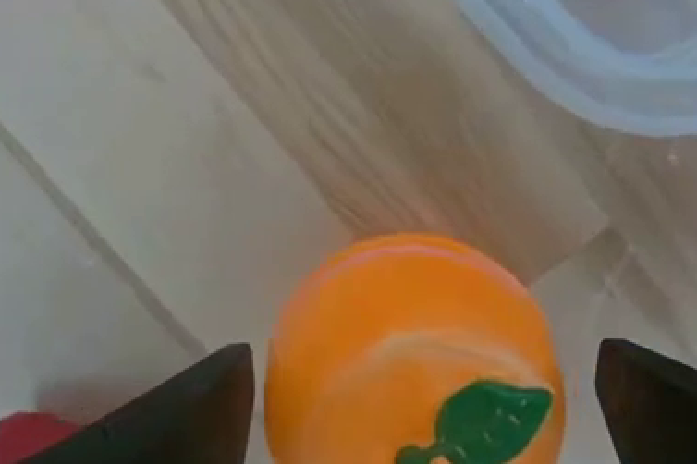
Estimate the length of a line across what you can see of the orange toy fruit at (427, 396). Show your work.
Real size: about 4.7 cm
Edges: (265, 396), (562, 396)
Size in pixels = 562 - 265 = 297 px
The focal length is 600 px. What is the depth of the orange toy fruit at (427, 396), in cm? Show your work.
Depth = focal length * real size / size in pixels = 600 * 4.7 / 297 = 9.5 cm
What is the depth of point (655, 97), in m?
0.12
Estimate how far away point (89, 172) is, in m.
0.13
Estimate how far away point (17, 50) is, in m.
0.12
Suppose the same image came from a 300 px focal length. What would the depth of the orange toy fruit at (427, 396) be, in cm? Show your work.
Depth = focal length * real size / size in pixels = 300 * 4.7 / 297 = 4.7 cm
